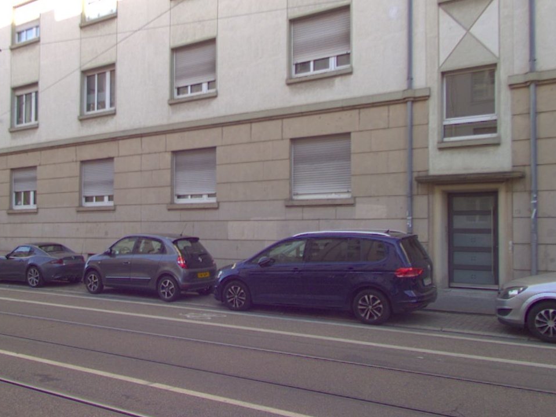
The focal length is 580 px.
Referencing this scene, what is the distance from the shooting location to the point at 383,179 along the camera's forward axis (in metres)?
14.8

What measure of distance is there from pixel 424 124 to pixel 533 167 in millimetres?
2444

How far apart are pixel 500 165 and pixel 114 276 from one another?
9.11m

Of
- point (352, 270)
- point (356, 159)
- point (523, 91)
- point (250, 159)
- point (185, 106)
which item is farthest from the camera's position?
point (185, 106)

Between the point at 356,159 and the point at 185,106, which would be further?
the point at 185,106

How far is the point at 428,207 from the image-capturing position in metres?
14.4

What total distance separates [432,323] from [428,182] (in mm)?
4222

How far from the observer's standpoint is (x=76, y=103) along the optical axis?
20.0 m

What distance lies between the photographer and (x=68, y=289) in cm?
1550

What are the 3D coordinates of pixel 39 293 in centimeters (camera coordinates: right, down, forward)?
(-639, 223, 1473)

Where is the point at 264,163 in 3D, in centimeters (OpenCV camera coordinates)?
(-40, -123, 1636)

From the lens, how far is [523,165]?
13493 millimetres

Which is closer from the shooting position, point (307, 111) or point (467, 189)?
point (467, 189)

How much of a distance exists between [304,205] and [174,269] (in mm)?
4319

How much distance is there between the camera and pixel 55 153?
20.5 metres

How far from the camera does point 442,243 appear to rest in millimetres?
14210

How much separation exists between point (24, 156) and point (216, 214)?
9371 mm

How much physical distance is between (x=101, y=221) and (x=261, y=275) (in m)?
9.56

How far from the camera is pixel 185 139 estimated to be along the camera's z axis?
17656 mm

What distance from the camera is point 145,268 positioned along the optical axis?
44.1 feet

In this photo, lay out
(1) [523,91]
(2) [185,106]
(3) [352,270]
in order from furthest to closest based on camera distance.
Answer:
(2) [185,106], (1) [523,91], (3) [352,270]

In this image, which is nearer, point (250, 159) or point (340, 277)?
point (340, 277)

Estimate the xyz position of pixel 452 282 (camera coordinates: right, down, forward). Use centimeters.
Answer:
(396, 170, 1453)
